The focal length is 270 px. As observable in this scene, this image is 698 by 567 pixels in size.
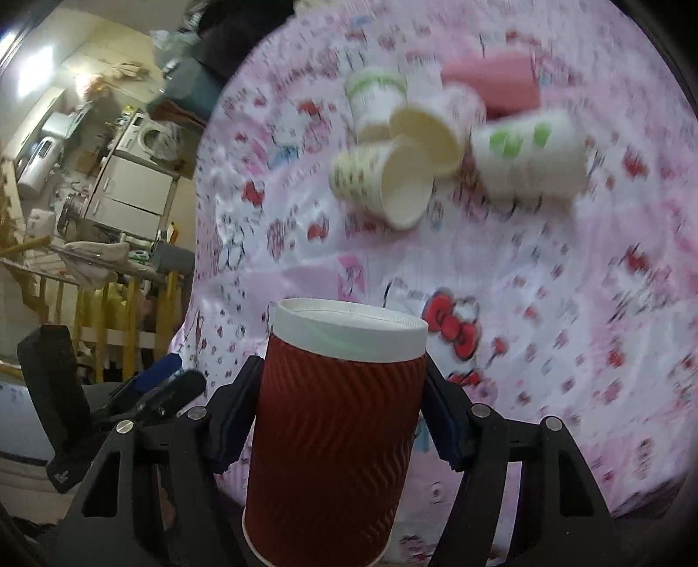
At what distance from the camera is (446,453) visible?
2.70 inches

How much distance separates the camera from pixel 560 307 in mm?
143

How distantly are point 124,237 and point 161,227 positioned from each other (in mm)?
418

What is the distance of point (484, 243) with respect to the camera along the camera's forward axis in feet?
0.609

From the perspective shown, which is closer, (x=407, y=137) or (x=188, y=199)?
(x=407, y=137)

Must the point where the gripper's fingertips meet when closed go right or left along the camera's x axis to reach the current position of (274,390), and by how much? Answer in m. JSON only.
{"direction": "left", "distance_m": 0.022}

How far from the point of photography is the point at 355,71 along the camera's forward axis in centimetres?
31.6

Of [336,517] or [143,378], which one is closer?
[336,517]

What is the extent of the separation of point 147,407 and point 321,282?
19.2 centimetres

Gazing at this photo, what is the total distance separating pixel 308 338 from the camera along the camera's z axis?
8.3 cm

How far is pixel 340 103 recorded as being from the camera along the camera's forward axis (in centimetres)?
31.1

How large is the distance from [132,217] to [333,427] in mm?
2670

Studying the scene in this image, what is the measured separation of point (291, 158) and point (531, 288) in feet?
1.053

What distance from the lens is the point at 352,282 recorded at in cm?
24.7

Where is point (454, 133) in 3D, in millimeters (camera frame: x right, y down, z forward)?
(83, -111, 154)

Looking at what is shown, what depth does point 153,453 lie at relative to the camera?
5.8 cm

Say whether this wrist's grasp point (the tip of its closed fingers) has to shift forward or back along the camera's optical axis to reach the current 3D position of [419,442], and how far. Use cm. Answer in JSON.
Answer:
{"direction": "forward", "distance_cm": 4.1}

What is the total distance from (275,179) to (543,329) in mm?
352

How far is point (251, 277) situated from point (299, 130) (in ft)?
0.721

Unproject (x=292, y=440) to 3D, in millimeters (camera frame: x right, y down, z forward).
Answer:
(-15, 48, 75)

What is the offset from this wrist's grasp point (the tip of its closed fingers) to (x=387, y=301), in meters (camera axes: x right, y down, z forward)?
(0.041, -0.027, 0.094)

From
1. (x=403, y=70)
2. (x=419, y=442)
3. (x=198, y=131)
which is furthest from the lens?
(x=198, y=131)

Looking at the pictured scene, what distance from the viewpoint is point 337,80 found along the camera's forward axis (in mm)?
332

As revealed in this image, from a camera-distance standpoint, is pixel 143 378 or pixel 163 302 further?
pixel 163 302

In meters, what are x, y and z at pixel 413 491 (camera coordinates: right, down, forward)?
(0.058, 0.156, 0.158)

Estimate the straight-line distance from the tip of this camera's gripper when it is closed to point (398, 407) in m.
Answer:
0.052

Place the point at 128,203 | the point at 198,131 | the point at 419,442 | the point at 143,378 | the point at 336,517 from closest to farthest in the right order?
the point at 336,517 < the point at 419,442 < the point at 143,378 < the point at 198,131 < the point at 128,203
